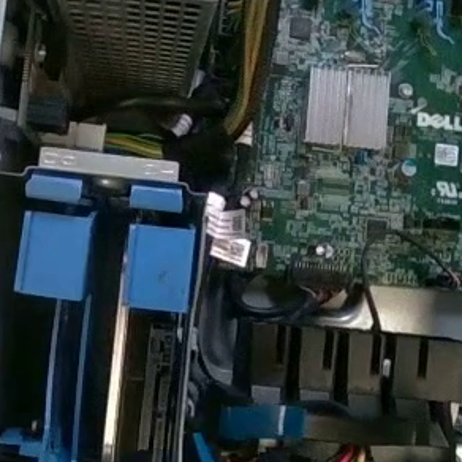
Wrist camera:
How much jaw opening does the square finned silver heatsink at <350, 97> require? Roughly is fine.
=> 43 millimetres
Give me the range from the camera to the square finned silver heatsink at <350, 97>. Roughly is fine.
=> 330 millimetres
